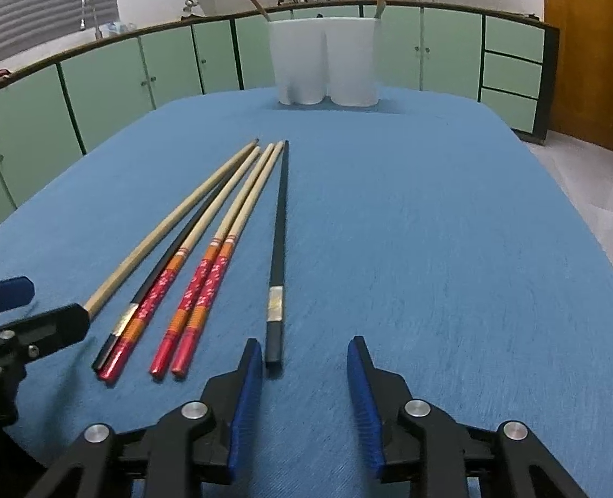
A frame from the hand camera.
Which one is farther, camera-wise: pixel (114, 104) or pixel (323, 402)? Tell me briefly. Farther: pixel (114, 104)
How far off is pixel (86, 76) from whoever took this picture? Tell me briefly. Around 114.0 centimetres.
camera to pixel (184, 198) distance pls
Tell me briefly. Maybe 23.9 centimetres.
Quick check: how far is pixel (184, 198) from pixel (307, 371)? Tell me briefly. roughly 17.3 centimetres
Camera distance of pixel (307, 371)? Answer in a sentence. I'd estimate 12.1 centimetres.
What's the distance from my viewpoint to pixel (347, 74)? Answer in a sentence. That's 38.5 centimetres.
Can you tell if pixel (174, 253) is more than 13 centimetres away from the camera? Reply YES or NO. YES
